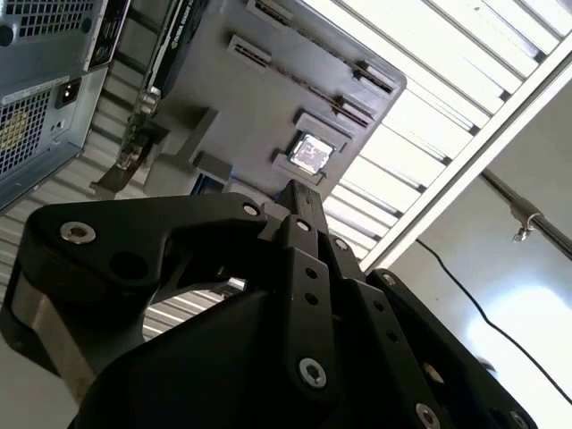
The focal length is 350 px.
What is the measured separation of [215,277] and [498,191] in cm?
61.3

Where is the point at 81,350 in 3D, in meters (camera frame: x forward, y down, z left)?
(0.062, 0.024, 0.036)

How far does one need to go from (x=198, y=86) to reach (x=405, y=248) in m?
0.302

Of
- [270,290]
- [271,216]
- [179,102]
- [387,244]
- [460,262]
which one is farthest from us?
[460,262]

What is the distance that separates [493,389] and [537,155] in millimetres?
1441

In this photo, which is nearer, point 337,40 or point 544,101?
point 337,40

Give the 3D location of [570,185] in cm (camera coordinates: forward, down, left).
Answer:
(129.5, -10.5, -105.7)

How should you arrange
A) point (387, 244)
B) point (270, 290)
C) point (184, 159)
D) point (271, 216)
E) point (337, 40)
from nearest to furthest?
point (270, 290) → point (271, 216) → point (184, 159) → point (337, 40) → point (387, 244)

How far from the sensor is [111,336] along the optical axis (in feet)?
0.222

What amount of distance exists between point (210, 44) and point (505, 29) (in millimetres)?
260

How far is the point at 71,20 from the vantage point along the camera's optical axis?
22.2cm

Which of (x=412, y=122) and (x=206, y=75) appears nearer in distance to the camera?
(x=206, y=75)

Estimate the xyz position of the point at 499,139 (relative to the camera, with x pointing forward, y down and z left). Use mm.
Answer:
(362, -76, -221)

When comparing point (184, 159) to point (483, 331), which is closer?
point (184, 159)

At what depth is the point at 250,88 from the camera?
1.079 ft

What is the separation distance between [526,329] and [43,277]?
7.053 feet

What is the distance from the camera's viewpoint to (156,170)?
224 millimetres

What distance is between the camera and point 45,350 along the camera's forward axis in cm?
7.5

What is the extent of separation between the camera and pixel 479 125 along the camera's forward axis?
0.355 m

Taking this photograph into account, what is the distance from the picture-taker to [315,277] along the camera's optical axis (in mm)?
92

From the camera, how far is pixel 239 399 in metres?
0.060

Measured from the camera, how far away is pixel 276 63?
1.038 feet

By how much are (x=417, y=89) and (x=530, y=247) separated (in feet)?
4.752
